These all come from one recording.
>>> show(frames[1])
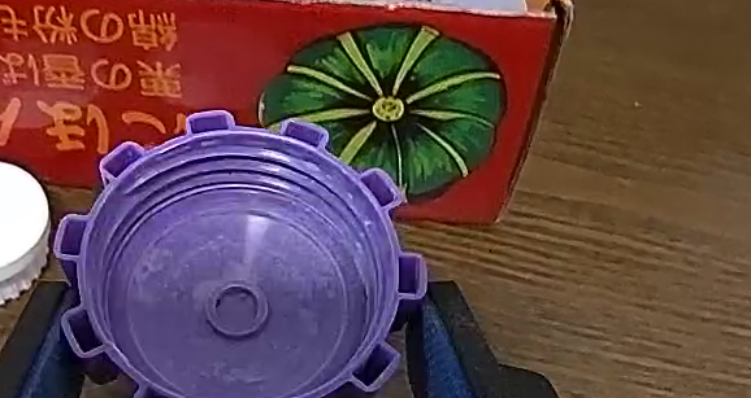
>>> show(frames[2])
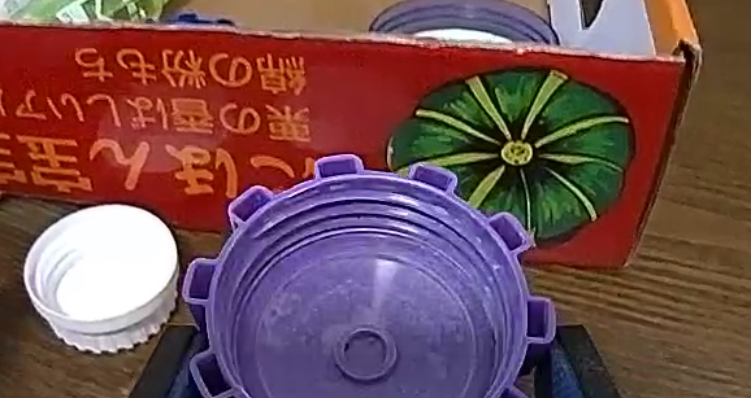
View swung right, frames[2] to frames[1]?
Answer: Yes.
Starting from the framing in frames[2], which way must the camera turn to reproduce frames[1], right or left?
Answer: Right.
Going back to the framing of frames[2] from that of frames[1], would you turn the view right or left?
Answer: Left.
